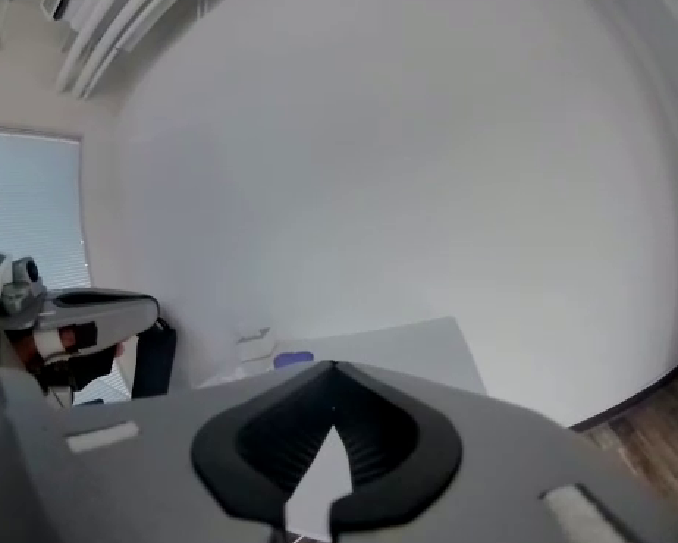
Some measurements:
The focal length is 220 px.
**Nearer to camera: the spot at x=407, y=282, or the spot at x=294, y=264?**
spot at x=407, y=282

**Nearer to camera: the spot at x=247, y=93, or the spot at x=191, y=374?**
spot at x=247, y=93

**Nearer to camera: the spot at x=492, y=345, or the spot at x=203, y=313?**
spot at x=492, y=345

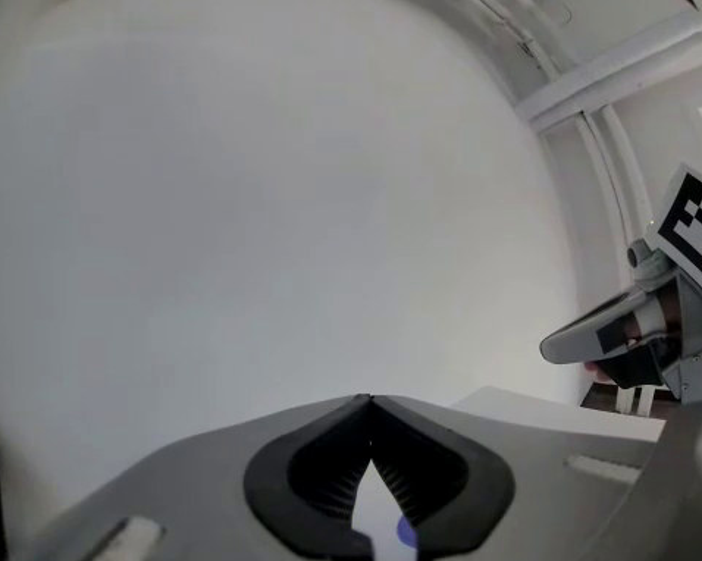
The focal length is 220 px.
**Nearer to camera: the spot at x=489, y=344, or the spot at x=237, y=237?**
spot at x=237, y=237

**Nearer to camera: the spot at x=479, y=188, or the spot at x=204, y=310?**
spot at x=204, y=310

**Nearer to camera: the spot at x=517, y=127, or the spot at x=284, y=378?**
spot at x=284, y=378

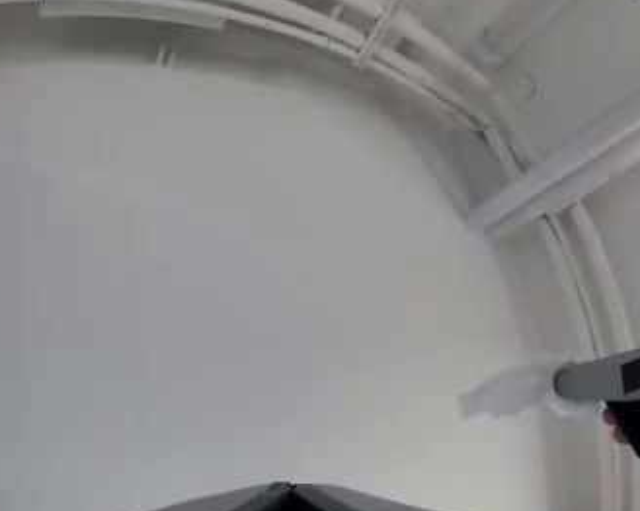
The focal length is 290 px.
**Nearer to camera: the spot at x=324, y=94, or the spot at x=348, y=174?**
spot at x=348, y=174

**Nearer to camera: the spot at x=535, y=430, or the spot at x=77, y=449?**
spot at x=77, y=449

**Nearer to camera: the spot at x=367, y=441, or the spot at x=379, y=254?**
spot at x=367, y=441

